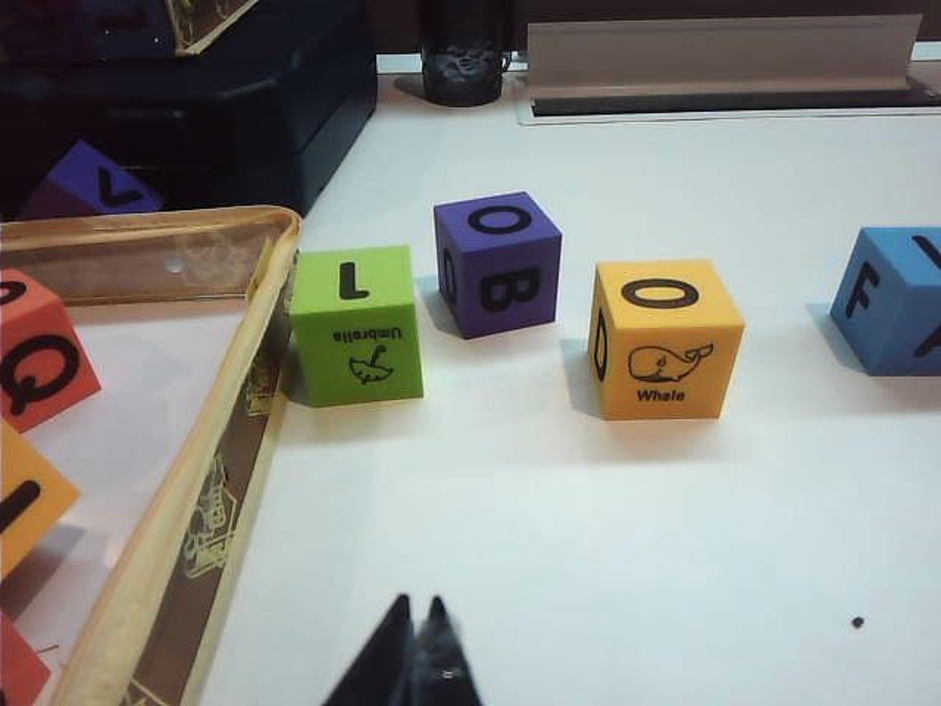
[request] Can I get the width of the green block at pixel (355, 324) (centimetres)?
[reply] Roughly 4.9 cm.
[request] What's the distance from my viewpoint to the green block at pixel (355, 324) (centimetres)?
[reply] The depth is 27.3 cm.
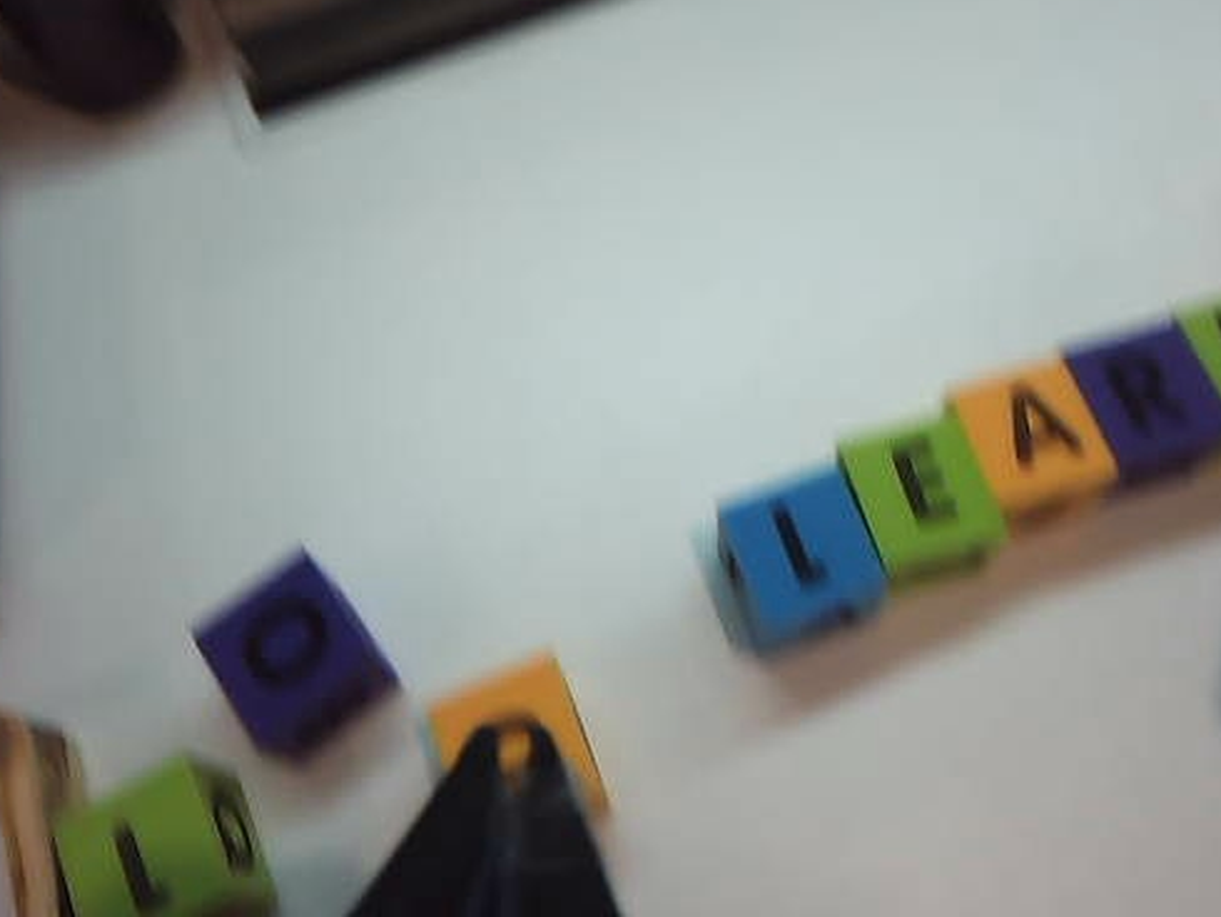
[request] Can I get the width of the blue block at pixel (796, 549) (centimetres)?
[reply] Roughly 5.4 cm.
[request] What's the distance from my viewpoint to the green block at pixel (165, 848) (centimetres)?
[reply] The depth is 39.4 cm.
